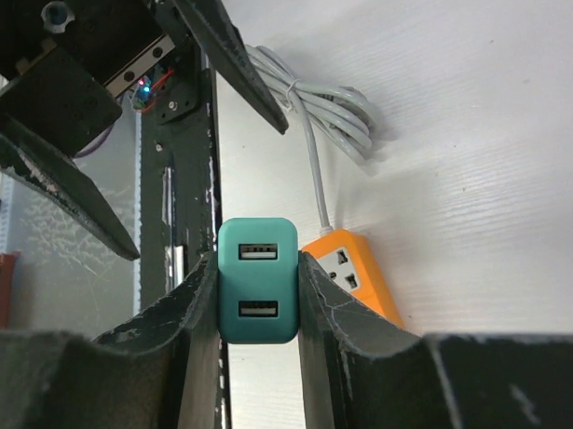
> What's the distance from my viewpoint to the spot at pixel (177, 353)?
66 mm
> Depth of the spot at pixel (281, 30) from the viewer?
424 mm
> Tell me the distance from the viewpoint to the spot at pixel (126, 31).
197 mm
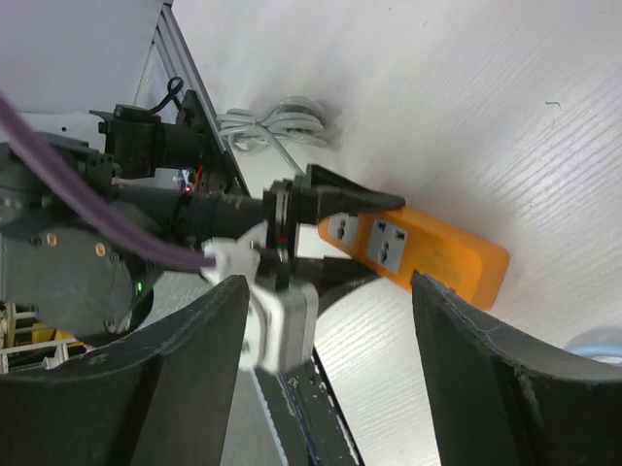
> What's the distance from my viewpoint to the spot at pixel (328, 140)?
408 mm
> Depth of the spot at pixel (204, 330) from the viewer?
101 mm
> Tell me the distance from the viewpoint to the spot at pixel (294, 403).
457 mm
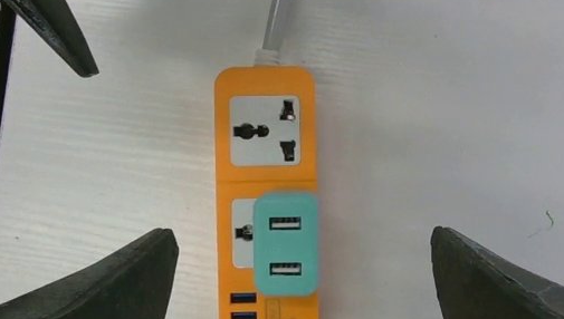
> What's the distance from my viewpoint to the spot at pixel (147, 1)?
268 mm
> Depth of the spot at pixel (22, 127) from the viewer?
268 mm
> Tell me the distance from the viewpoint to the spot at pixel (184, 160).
265 mm
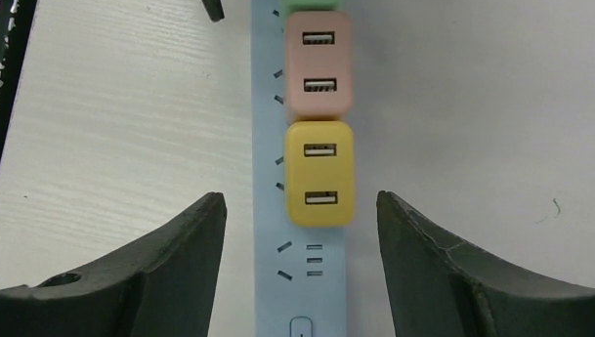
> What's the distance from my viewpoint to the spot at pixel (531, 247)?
237 mm
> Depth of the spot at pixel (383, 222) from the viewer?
137 mm
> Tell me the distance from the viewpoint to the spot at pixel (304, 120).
164 mm
